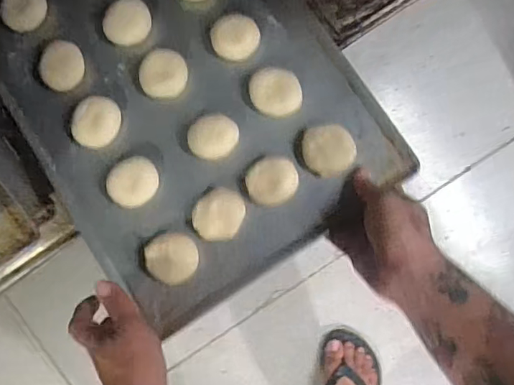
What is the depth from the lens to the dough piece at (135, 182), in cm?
53.5
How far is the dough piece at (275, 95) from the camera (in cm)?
53.3
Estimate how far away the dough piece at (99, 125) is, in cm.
54.0
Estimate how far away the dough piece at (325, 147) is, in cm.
51.4
